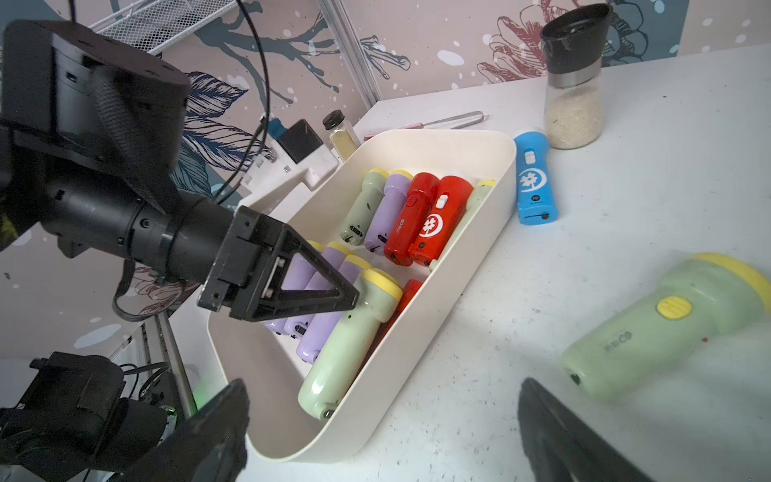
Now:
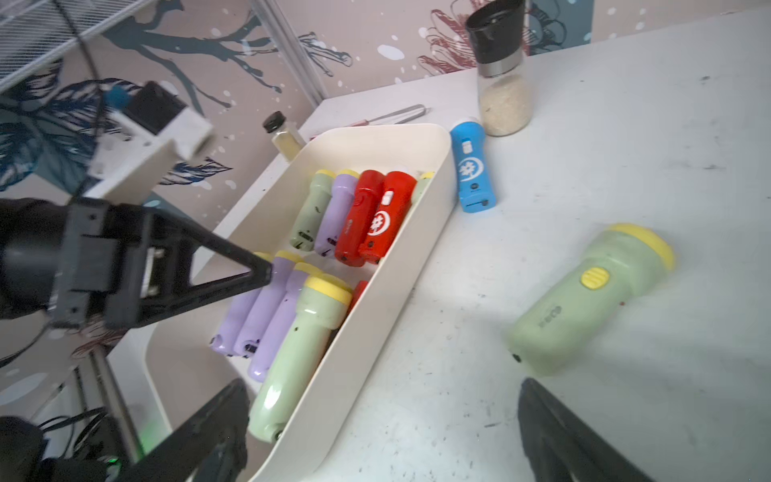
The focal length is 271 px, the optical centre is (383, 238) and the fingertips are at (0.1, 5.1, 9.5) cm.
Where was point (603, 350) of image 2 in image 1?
[676, 387]
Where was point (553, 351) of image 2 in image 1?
[618, 378]
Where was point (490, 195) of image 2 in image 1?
[551, 209]
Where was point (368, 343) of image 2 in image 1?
[415, 341]
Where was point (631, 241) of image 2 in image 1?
[721, 273]
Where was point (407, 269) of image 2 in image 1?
[459, 275]
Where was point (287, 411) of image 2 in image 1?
[336, 393]
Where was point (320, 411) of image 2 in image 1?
[368, 398]
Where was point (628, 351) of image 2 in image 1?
[708, 392]
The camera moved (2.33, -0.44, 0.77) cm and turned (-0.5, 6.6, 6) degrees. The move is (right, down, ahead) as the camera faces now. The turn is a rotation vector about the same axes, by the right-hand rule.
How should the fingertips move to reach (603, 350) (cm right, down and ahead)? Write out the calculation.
Same point in image 1: (676, 387)
Lens distortion: small
Without the rotation = (676, 387) rotated by (0.5, -6.6, -6) degrees = (626, 342)
Parallax in x = 626 - 603 = 23 px
Pixels from centre = 626 - 383 = 243 px
Depth = (focal length · move right - pixels from centre · move ahead) / parallax = (271 · 2.33 - 243 · 0.77) / 23 = (631.43 - 187.11) / 23 = 444.32 / 23 = 19.3 cm
Right of the camera ≈ 15.7 cm
Down from the camera ≈ 7.5 cm
From the fingertips = (right, down, depth) - fingertips = (15.7, 7.5, 19.3) - (0.1, 5.1, 9.5) = (15.6, 2.4, 9.8) cm
Between the fingers? no
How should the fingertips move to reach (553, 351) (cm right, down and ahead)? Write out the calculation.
Same point in image 1: (618, 378)
Lens distortion: small
Without the rotation = (618, 378) rotated by (0.5, -6.6, -6) degrees = (579, 342)
Parallax in x = 579 - 553 = 26 px
Pixels from centre = 579 - 383 = 196 px
Depth = (focal length · move right - pixels from centre · move ahead) / parallax = (271 · 2.33 - 196 · 0.77) / 26 = (631.43 - 150.92) / 26 = 480.51 / 26 = 18.5 cm
Right of the camera ≈ 11.6 cm
Down from the camera ≈ 7.2 cm
From the fingertips = (right, down, depth) - fingertips = (11.6, 7.2, 18.5) - (0.1, 5.1, 9.5) = (11.5, 2.1, 9.0) cm
Between the fingers? no
